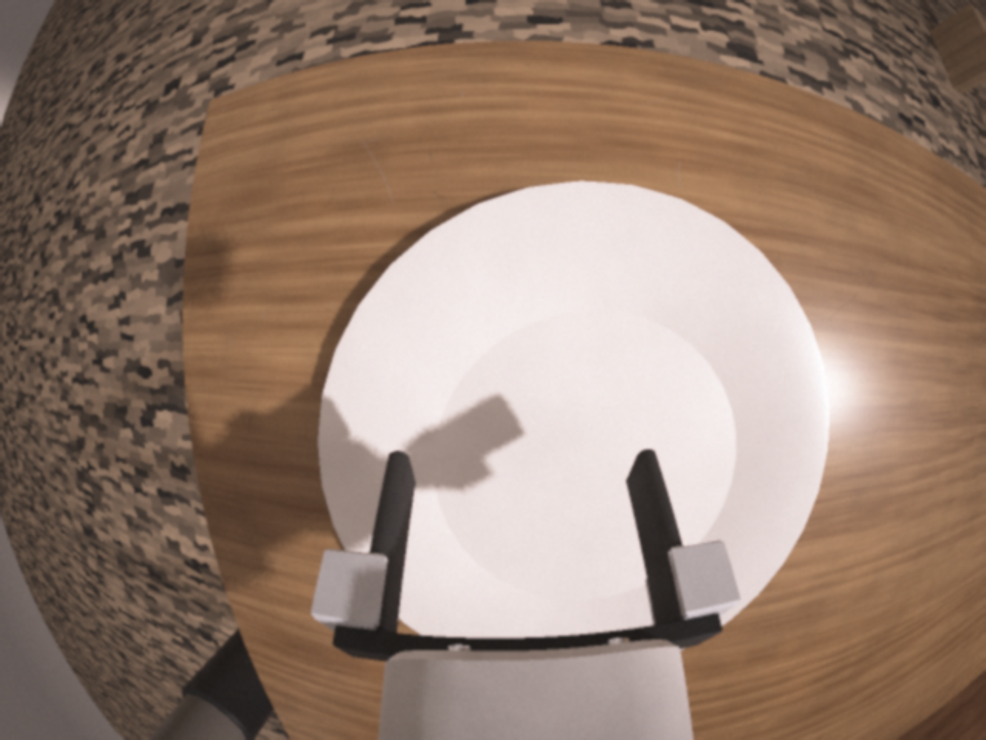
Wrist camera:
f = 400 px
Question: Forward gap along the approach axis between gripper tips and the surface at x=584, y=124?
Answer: Approximately 12.5 cm.

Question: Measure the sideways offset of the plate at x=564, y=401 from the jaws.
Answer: Looks like 2.2 cm right.

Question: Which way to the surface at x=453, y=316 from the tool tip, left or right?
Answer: Easy: left.

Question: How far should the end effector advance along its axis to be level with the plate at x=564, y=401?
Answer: Estimated 4.8 cm.

